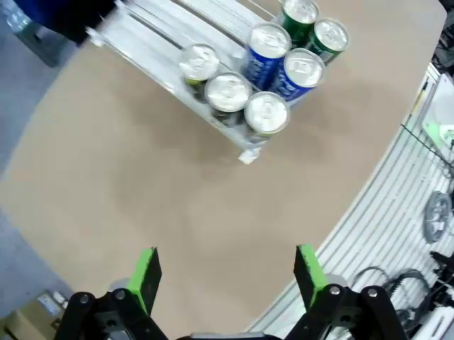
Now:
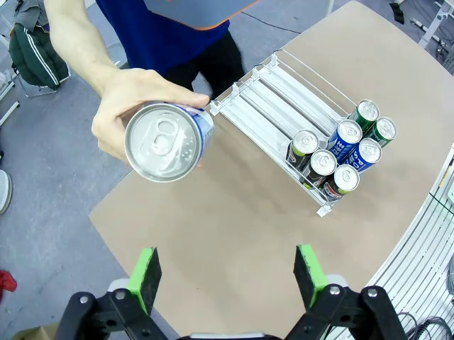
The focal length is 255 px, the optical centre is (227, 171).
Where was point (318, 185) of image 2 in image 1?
[235, 123]
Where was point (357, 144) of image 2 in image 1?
[282, 60]
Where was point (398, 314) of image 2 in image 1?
[367, 270]
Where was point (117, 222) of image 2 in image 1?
[16, 202]
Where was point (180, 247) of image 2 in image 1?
[77, 222]
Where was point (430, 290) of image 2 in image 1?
[403, 239]
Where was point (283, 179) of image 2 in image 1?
[188, 117]
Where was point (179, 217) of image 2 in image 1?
[70, 186]
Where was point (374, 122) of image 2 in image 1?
[312, 25]
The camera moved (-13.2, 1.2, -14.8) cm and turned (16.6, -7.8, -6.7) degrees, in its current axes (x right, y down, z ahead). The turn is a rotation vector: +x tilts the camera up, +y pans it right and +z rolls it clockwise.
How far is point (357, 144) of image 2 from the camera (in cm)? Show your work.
Same point in image 1: (282, 60)
Lens distortion: too large to triangulate
Depth: about 44.9 cm
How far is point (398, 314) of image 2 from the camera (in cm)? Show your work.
Same point in image 1: (367, 270)
Lens distortion: too large to triangulate
Depth: about 56.1 cm
